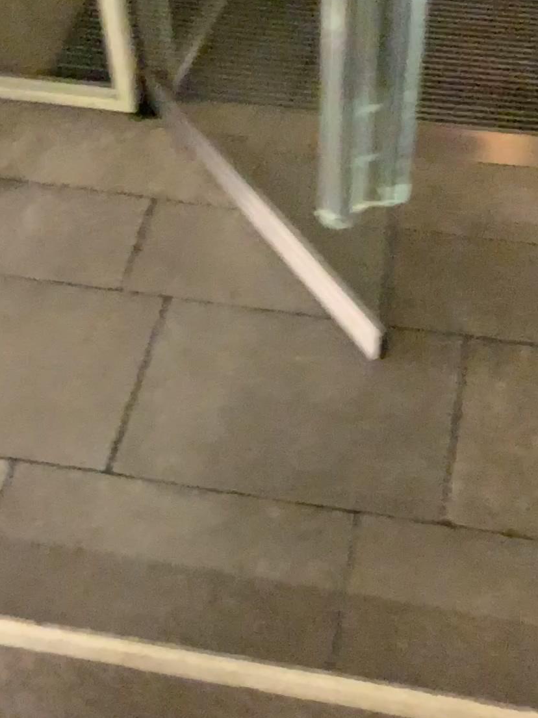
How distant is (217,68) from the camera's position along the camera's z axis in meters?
3.35

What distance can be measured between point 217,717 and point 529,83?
2258mm

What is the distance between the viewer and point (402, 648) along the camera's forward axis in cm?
206

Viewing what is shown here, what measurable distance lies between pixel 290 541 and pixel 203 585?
0.21 m

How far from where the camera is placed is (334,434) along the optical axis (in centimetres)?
242

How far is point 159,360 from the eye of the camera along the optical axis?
2.58m

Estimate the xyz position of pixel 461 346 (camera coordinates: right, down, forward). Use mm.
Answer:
(479, -30, 2594)

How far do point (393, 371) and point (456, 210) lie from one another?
2.00ft

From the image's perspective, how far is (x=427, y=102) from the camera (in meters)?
3.20

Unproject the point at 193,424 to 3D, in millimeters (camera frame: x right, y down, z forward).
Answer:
(-178, 155, 2452)

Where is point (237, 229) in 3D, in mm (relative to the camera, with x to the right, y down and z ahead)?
(-86, -350, 2871)

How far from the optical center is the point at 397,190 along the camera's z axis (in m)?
2.59

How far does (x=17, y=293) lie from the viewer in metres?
2.74

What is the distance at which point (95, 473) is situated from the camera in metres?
2.37

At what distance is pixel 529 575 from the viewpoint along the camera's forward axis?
2.16 meters
